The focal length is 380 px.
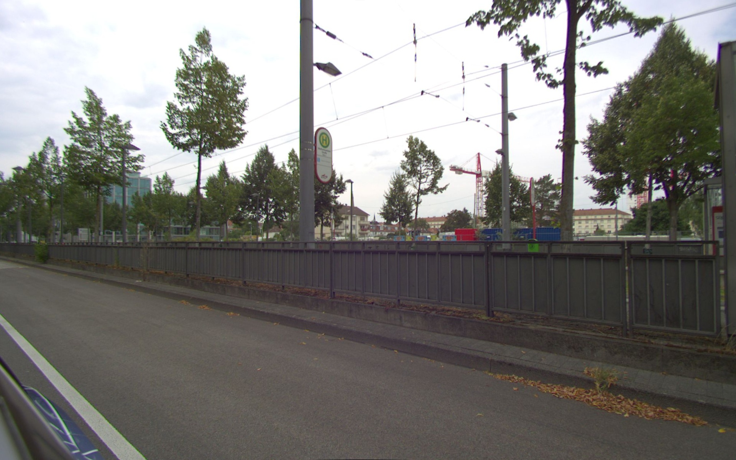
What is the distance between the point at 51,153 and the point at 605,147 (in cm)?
3515

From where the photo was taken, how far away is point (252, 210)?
4576 cm

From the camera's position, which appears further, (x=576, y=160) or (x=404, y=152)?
(x=404, y=152)

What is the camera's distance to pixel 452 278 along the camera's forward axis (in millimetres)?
5112

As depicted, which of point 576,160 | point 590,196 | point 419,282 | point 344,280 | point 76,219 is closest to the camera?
point 576,160

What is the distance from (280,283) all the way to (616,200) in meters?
24.7

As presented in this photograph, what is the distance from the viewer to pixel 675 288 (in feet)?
11.8

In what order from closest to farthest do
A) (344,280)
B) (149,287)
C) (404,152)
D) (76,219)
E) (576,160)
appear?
(576,160), (344,280), (149,287), (404,152), (76,219)

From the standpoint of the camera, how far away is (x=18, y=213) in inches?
1260

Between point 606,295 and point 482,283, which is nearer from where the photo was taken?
point 606,295

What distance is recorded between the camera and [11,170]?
26.8 m

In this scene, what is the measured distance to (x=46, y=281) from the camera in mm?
14457

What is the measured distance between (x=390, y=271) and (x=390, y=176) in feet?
97.6

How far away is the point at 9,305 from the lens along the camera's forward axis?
9.04 metres

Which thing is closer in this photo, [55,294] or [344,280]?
[344,280]

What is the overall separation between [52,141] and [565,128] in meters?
30.0

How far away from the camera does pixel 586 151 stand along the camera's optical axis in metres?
24.8

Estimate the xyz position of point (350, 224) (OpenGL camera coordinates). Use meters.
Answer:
(-0.72, 0.27, -23.20)

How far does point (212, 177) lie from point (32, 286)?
43.8m

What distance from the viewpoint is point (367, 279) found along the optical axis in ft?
20.1

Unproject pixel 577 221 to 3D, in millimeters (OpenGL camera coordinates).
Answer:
(2641, 81, -4687)

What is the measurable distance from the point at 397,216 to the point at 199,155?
979 inches

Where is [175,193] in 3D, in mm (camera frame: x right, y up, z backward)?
(-19853, 3700, -40591)
